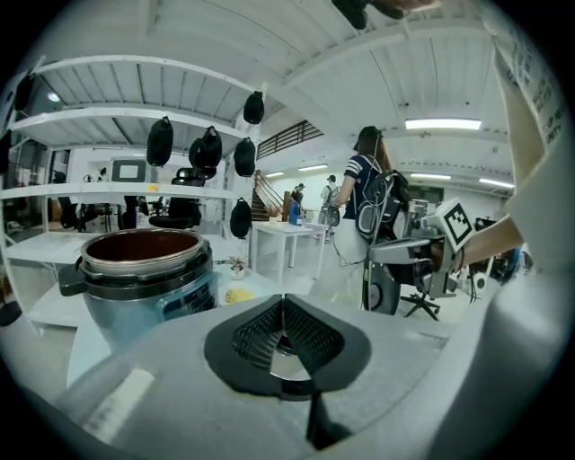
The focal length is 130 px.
- closer to camera: pixel (x=269, y=274) or pixel (x=174, y=266)?
(A) pixel (x=174, y=266) (B) pixel (x=269, y=274)
- A
- Depth of pixel (x=291, y=125) from the viewer?
(A) 408 centimetres (B) 253 centimetres
- A
- How much further away from here is pixel (x=271, y=132) than pixel (x=237, y=297)?
(A) 429 centimetres (B) 774 centimetres
- A
